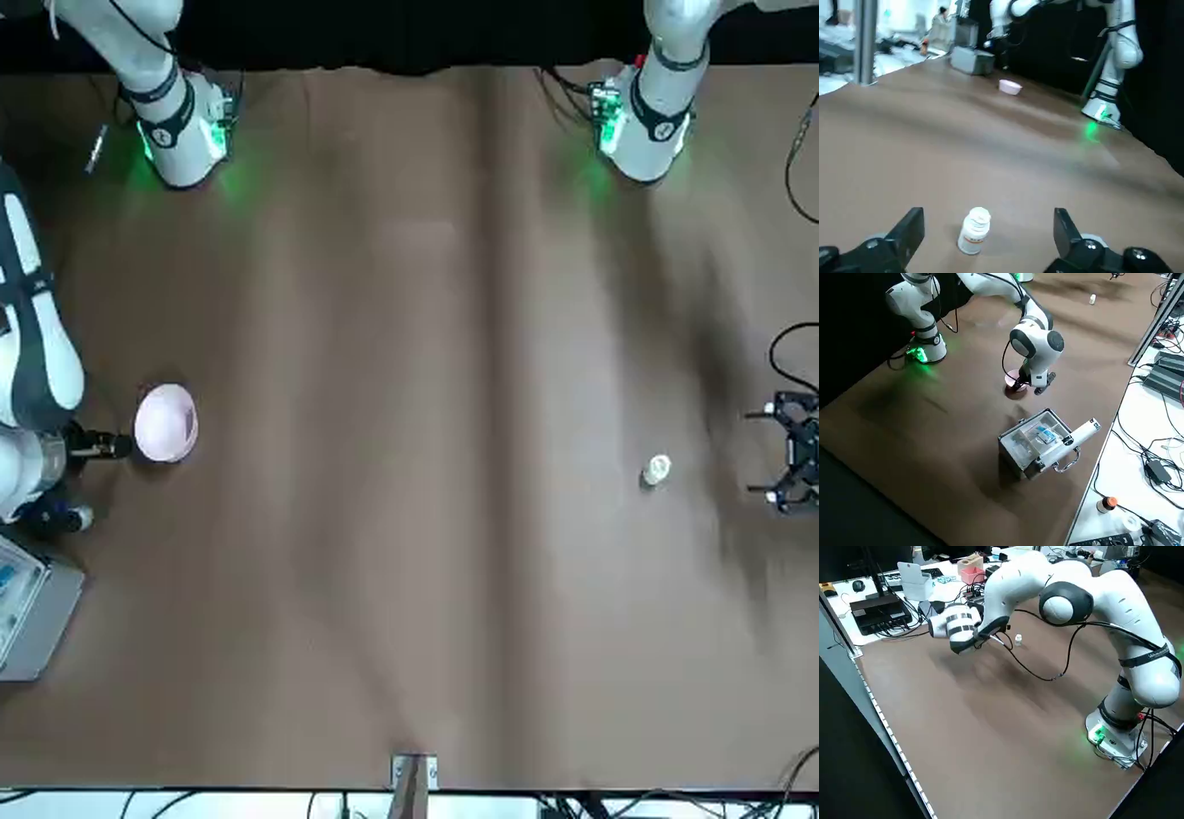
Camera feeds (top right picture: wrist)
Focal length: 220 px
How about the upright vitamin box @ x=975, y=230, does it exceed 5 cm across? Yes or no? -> no
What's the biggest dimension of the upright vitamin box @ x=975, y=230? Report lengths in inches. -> I'd put the upright vitamin box @ x=975, y=230 at 2.5 in.
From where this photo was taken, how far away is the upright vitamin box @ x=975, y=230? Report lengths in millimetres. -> Roughly 267 mm.
